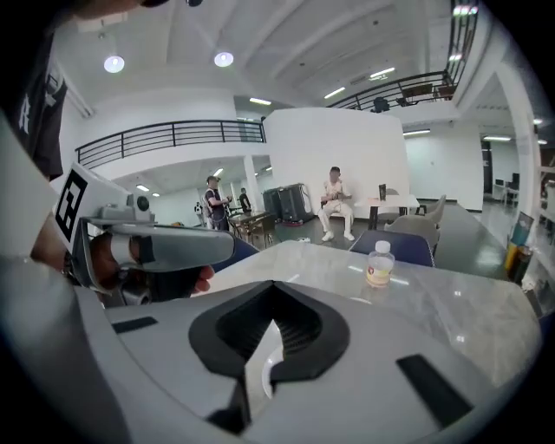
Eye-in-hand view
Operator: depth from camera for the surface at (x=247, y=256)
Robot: ~825 millimetres
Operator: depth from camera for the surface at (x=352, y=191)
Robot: ~2608 millimetres
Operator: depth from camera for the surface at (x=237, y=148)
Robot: ~3889 millimetres
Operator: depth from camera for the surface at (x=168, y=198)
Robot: ~6507 millimetres
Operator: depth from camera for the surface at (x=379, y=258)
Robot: ~294 millimetres
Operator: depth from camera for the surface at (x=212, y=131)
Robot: ~3455 millimetres
